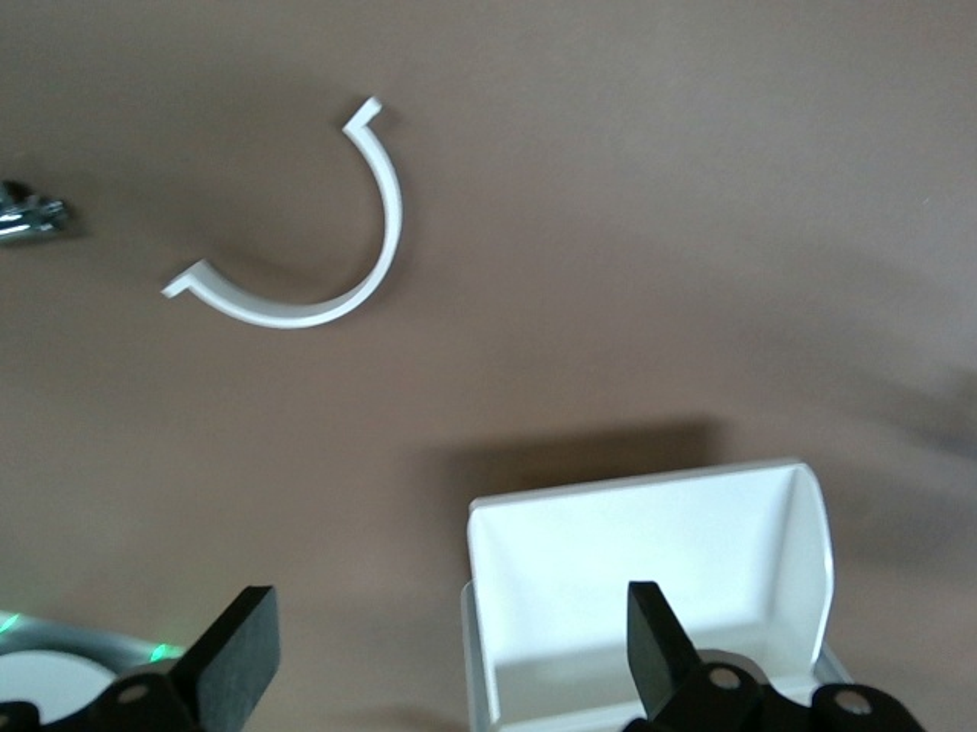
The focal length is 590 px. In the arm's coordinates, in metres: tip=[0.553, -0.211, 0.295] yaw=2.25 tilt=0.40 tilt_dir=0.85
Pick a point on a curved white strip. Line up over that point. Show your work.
Curved white strip: at (260, 311)
Spot straight below the gripper: (445, 267)
Error right in the picture ≈ -0.134 m
Error up in the picture ≈ -0.021 m
Picture right, in the arm's axes = (cos(yaw), sin(yaw)) = (cos(2.25), sin(2.25)) = (-0.628, 0.778)
Picture up, in the arm's axes = (-sin(yaw), cos(yaw)) = (-0.778, -0.628)
Move = error right × picture right + error up × picture up = -0.134 × (-0.628, 0.778) + (-0.021) × (-0.778, -0.628) = (0.100, -0.091) m
Target = tip + move = (0.553, -0.211) + (0.100, -0.091) = (0.653, -0.302) m
Length of the move = √(0.100² + (-0.091)²) = 0.135 m
Lined up before the move (within 0.02 m)? 0.135 ≥ 0.02, so no
